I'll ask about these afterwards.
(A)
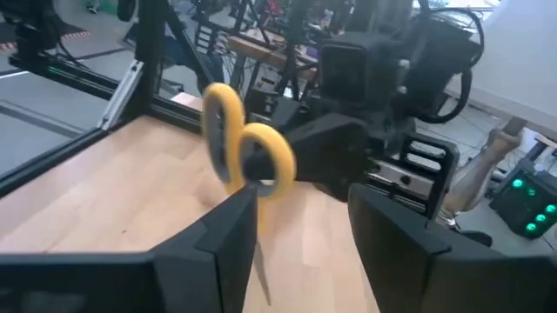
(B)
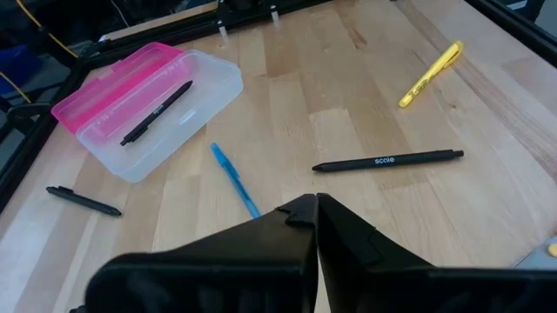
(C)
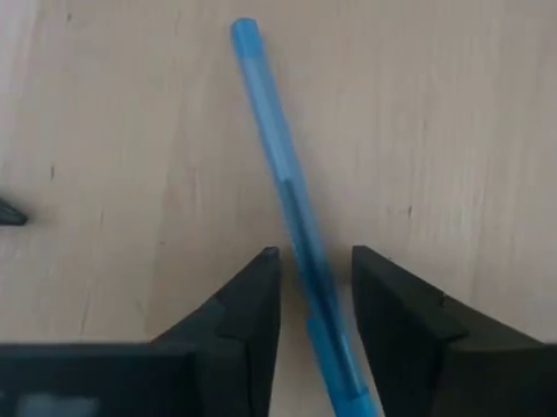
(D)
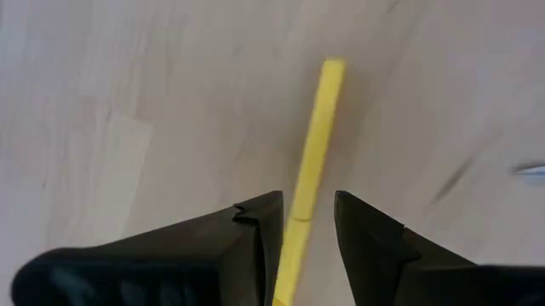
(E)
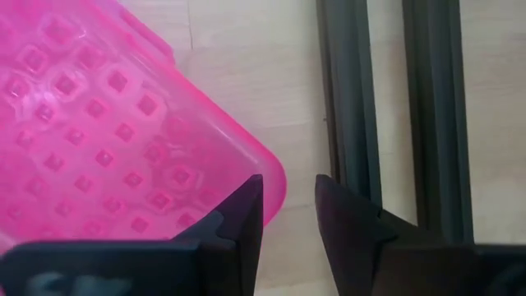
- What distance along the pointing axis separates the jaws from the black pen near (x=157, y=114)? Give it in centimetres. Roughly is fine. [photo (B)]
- Around 31cm
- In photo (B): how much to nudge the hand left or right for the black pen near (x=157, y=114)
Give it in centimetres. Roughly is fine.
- Left 19cm
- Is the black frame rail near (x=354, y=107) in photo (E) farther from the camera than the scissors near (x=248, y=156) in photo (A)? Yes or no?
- No
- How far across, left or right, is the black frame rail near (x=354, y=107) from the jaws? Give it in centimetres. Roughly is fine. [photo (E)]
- Right 4cm
